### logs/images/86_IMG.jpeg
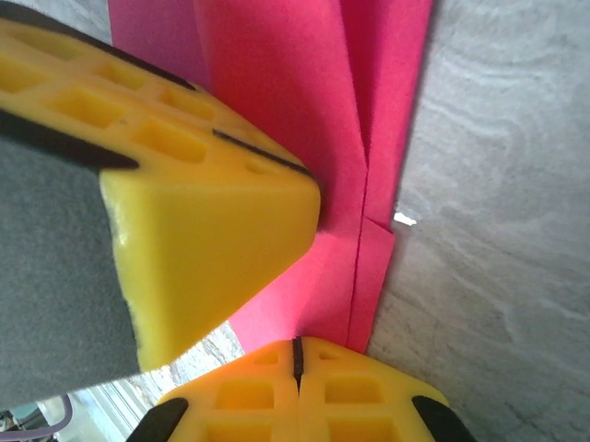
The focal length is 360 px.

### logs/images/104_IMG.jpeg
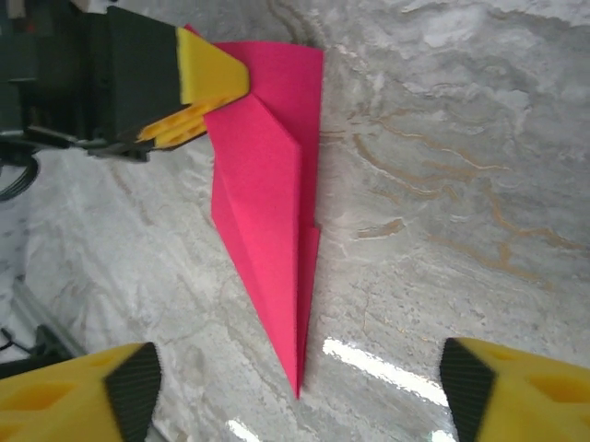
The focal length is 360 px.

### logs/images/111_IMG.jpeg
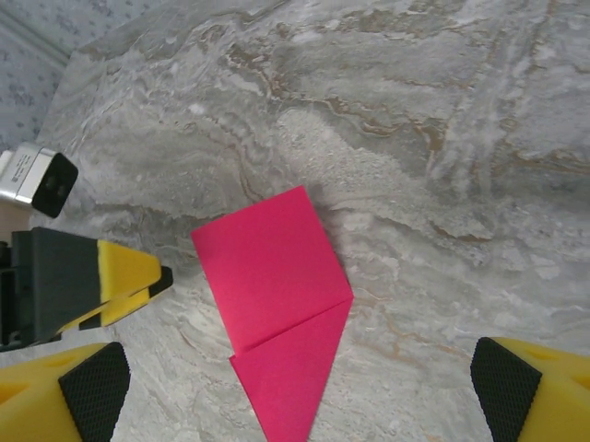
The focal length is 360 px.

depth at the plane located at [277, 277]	0.267 m.
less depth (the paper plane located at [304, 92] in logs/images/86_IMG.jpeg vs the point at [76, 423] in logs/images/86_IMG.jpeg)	The paper plane located at [304, 92] in logs/images/86_IMG.jpeg.
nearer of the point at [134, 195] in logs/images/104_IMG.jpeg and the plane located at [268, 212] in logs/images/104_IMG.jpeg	The plane located at [268, 212] in logs/images/104_IMG.jpeg.
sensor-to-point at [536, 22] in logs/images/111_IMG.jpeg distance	0.264 m.
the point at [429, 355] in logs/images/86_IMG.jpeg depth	0.070 m.
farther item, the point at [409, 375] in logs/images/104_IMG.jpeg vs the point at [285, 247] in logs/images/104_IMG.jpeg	The point at [285, 247] in logs/images/104_IMG.jpeg.
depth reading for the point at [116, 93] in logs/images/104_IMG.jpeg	0.167 m.
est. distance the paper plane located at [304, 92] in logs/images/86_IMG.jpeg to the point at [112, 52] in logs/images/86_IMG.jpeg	0.041 m.
